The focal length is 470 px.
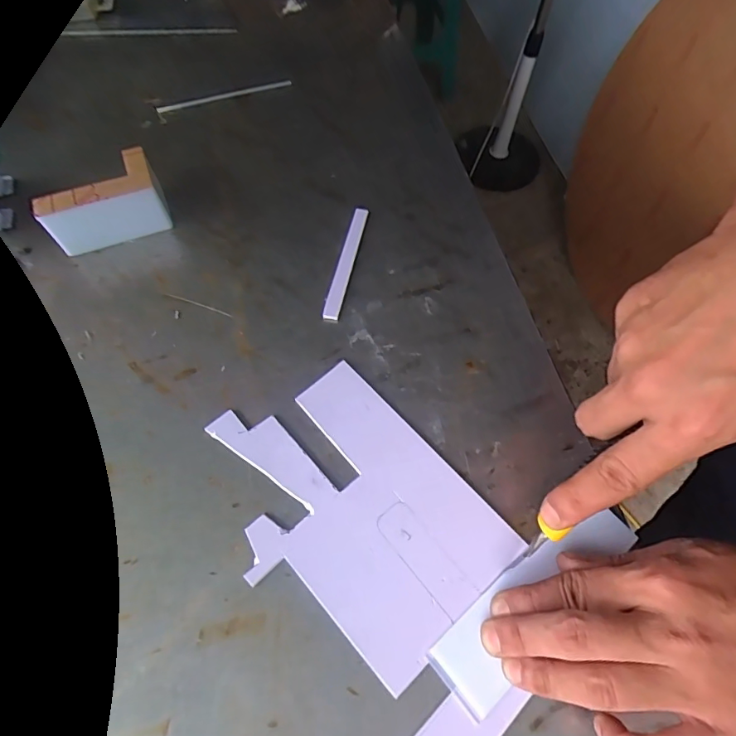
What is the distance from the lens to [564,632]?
213 mm

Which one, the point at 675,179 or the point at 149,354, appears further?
the point at 675,179

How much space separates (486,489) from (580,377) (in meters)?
1.013

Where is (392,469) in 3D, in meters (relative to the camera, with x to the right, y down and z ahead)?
(0.015, 0.063, 0.292)

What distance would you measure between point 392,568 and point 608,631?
0.110 meters

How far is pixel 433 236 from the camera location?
1.253 feet

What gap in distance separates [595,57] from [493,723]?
68.50 inches

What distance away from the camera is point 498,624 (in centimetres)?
24.3

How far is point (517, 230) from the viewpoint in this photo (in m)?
1.390

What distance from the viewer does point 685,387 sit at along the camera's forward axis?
0.623 ft

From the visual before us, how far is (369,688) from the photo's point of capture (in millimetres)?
243

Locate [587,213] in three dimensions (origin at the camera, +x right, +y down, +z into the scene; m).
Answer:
(0.538, -0.379, 1.154)

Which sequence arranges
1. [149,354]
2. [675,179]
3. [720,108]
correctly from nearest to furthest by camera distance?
[149,354] < [720,108] < [675,179]

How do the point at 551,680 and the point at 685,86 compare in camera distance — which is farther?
the point at 685,86

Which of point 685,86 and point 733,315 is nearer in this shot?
point 733,315

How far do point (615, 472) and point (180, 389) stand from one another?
0.266m

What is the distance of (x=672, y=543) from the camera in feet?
0.791

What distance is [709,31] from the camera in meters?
0.929

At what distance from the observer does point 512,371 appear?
326 millimetres

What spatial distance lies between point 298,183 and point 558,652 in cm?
38.0

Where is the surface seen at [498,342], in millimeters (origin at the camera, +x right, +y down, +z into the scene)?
(93, -18, 334)

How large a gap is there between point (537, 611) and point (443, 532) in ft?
0.204

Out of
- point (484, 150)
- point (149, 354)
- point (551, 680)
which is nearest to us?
point (551, 680)
